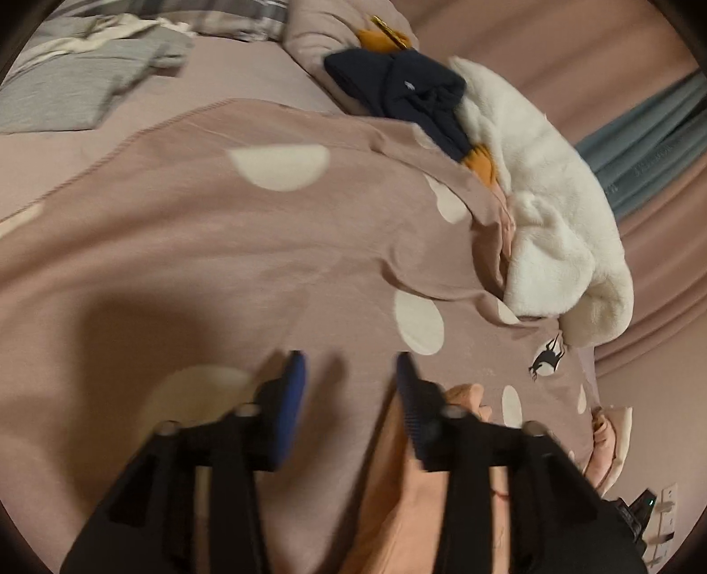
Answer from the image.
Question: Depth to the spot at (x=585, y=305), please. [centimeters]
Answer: Maybe 34.5cm.

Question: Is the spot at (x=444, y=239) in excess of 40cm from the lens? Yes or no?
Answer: No.

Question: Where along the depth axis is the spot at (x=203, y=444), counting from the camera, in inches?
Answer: 2.6in or so.

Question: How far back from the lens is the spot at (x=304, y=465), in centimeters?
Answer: 10.7cm or so.

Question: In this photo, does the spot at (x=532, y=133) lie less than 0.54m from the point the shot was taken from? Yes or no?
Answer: Yes.

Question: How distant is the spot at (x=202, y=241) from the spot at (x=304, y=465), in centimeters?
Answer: Around 11.6cm, point to point.

